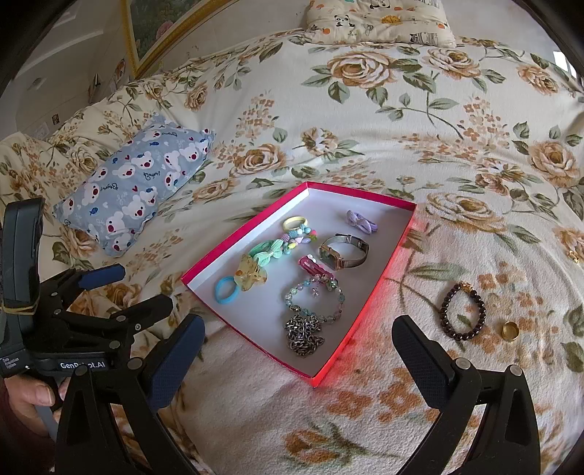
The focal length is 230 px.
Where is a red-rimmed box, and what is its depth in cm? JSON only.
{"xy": [258, 314], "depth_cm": 24.4}
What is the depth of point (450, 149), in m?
0.416
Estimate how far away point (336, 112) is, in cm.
50.5
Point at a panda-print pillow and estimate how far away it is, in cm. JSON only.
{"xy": [112, 206], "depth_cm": 46.3}
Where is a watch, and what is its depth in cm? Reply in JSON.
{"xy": [329, 256], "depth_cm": 27.4}
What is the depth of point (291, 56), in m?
0.464
